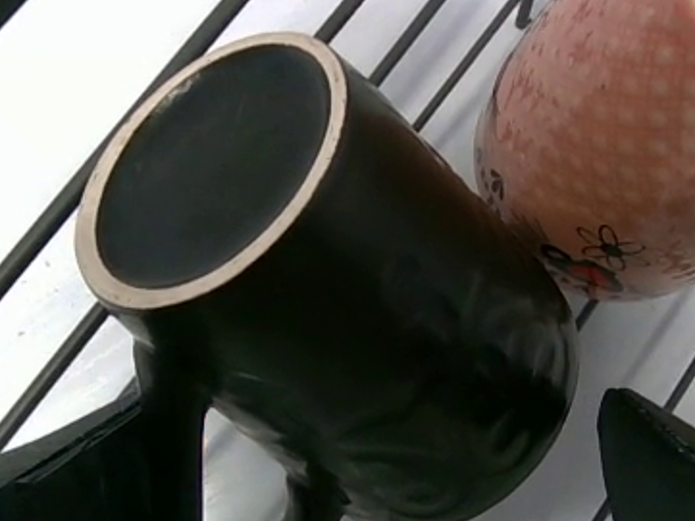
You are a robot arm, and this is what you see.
Query: Depth difference? point (670, 387) vs. point (104, 456). (Unit: millimeters)
Result: 81 mm
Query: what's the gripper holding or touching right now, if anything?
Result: doesn't look like it's holding anything
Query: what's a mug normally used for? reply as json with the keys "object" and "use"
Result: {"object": "mug", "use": "drinking hot drinks like coffee or tea"}
Query: What's the range from the camera to the dark brown mug at (328, 289) (millimeters)?
Result: 103 mm
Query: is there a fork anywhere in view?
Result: no, no fork in view
